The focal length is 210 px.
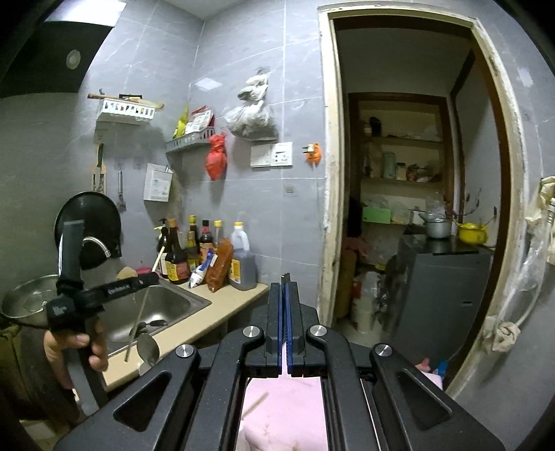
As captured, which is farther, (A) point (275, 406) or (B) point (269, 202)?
(B) point (269, 202)

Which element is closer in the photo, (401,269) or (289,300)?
(289,300)

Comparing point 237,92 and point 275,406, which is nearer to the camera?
point 275,406

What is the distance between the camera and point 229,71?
0.774m

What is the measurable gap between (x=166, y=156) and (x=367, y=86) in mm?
1829

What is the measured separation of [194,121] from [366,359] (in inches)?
39.16

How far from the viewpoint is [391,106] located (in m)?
1.544

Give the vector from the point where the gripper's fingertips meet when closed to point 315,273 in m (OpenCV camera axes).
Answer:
(0.130, 0.106, 0.625)

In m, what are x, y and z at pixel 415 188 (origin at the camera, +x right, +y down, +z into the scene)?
(1.241, -0.413, 1.623)

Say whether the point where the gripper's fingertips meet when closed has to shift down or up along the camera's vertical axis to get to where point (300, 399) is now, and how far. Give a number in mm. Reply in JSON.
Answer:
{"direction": "down", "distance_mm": 284}

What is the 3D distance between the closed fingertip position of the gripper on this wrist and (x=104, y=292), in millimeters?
177

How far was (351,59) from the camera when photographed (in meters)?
1.490

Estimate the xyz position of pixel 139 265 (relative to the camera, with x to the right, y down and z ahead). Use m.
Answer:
(-0.656, 0.146, 0.837)

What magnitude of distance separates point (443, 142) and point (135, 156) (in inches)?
86.08

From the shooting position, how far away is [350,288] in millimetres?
1583

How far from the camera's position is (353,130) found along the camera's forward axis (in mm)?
1706

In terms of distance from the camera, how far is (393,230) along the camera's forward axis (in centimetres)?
172.1

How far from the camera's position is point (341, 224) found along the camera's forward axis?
0.731 metres

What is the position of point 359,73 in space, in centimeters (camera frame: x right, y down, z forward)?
(77.5, -154.8, 152.0)

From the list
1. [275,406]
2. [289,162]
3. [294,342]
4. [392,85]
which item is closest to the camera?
[294,342]

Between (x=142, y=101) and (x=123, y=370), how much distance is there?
925 millimetres

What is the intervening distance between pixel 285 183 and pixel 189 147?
0.496 meters

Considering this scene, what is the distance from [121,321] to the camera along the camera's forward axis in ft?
2.058

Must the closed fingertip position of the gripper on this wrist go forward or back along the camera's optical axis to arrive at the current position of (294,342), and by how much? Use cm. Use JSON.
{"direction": "back", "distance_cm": 5.4}

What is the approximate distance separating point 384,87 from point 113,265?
238.5cm

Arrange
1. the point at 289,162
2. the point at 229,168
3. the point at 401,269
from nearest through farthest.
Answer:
the point at 289,162
the point at 229,168
the point at 401,269

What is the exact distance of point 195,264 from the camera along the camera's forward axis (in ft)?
2.918
